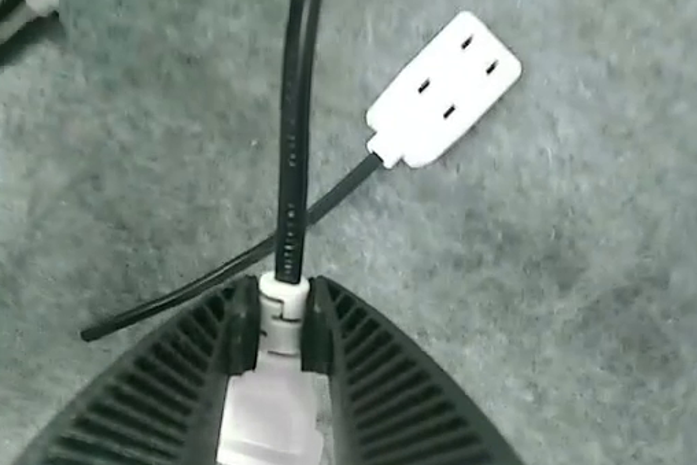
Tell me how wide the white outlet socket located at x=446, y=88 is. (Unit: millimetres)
approximately 32 millimetres
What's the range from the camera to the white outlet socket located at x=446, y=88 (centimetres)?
approximately 22.6 centimetres
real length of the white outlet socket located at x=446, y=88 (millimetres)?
approximately 59 millimetres
